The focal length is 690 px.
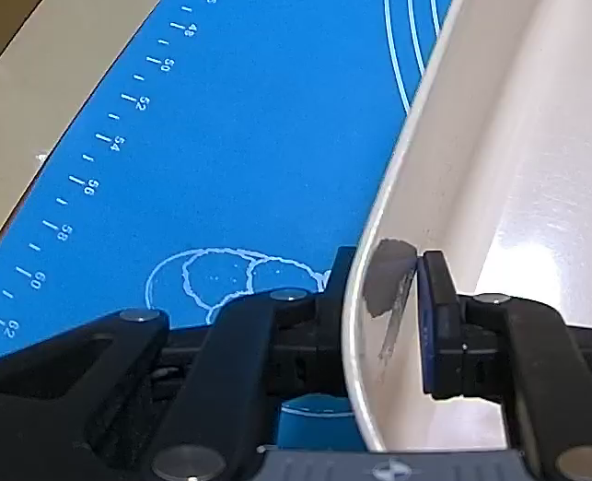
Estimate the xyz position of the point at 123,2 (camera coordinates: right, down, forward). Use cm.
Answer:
(-24.1, -31.2, 87.4)

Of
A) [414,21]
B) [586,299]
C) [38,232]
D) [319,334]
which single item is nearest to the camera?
[319,334]

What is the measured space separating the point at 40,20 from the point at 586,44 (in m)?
0.811

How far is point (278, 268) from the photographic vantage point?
0.221 m

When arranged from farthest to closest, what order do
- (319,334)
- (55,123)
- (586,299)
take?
(55,123), (586,299), (319,334)

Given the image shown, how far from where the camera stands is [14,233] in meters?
0.232

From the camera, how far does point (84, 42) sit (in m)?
0.848

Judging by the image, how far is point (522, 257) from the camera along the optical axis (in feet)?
0.705

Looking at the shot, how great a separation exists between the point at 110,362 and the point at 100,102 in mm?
185

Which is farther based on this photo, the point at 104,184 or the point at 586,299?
the point at 104,184

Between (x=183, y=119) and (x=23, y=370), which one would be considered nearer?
(x=23, y=370)

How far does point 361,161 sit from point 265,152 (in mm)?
34

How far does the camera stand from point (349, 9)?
0.874 feet

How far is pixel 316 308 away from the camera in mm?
117

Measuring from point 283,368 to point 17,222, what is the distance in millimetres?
162

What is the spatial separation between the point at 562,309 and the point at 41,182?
0.184m

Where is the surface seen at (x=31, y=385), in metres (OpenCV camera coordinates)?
(-0.033, 0.019, 0.081)

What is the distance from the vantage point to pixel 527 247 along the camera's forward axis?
216 millimetres

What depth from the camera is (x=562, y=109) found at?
9.33 inches

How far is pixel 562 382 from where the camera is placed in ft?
0.254

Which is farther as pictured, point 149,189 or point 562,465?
point 149,189

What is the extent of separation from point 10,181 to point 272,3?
0.597 meters

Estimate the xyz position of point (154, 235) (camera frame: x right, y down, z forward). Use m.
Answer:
(-0.048, -0.001, 0.228)
